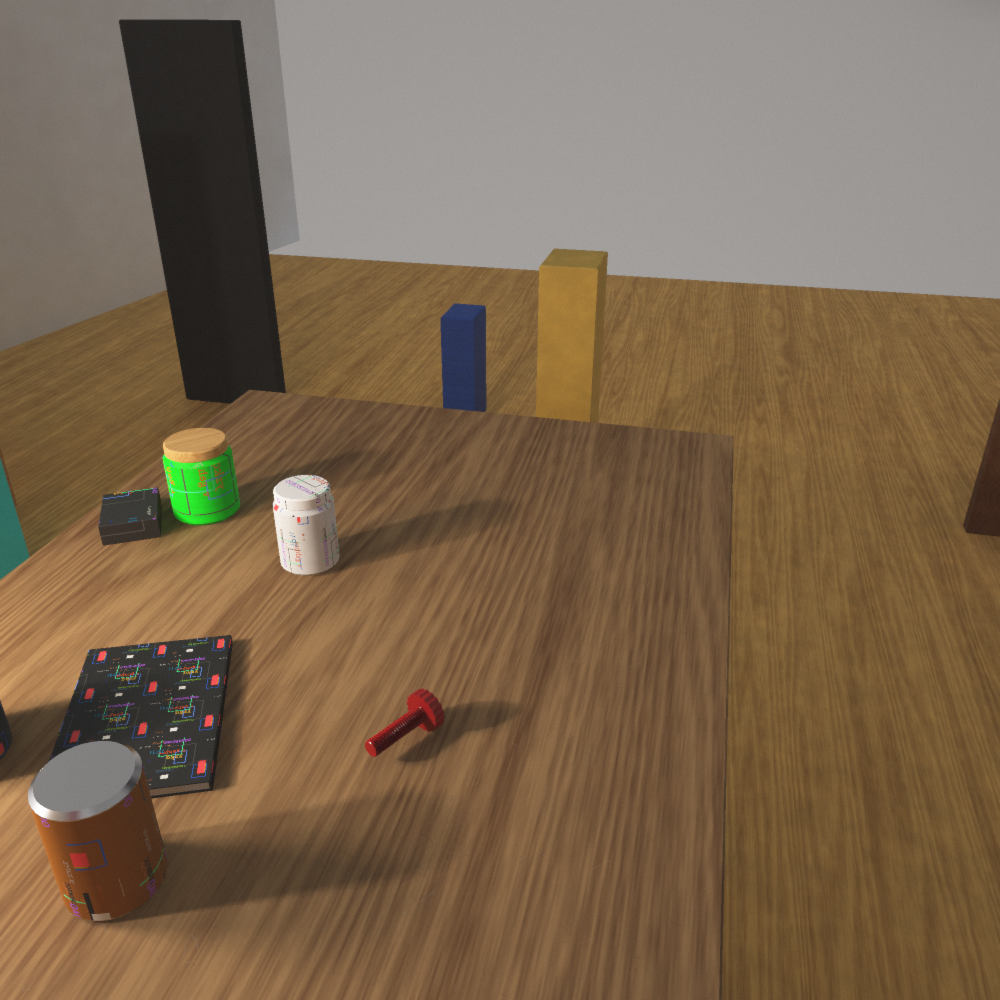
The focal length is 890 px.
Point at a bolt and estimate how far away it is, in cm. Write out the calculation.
Location: (416, 716)
Edge pixels: (366, 749), (438, 701)
Size in pixels = √((438 − 366)² + (749 − 701)²) = 87 px
Physical size ≈ 7.6 cm
Depth = focal length × physical size / size in pixels = 890 × 7.6 / 87 = 77.7 cm
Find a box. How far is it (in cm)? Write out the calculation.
Location: (130, 516)
Edge pixels: (99, 520), (161, 511)
Size in pixels = √((161 − 99)² + (520 − 511)²) = 63 px
Physical size ≈ 7.4 cm
Depth = focal length × physical size / size in pixels = 890 × 7.4 / 63 = 104.5 cm
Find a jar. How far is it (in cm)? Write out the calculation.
Location: (305, 525)
Edge pixels: (299, 475), (312, 574)
Size in pixels = √((312 − 299)² + (574 − 475)²) = 100 px
Physical size ≈ 11.5 cm
Depth = focal length × physical size / size in pixels = 890 × 11.5 / 100 = 102.3 cm
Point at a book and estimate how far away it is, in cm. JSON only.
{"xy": [155, 708], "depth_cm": 82.6}
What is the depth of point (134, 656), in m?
0.89
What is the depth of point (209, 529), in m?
1.13
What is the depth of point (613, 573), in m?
1.05
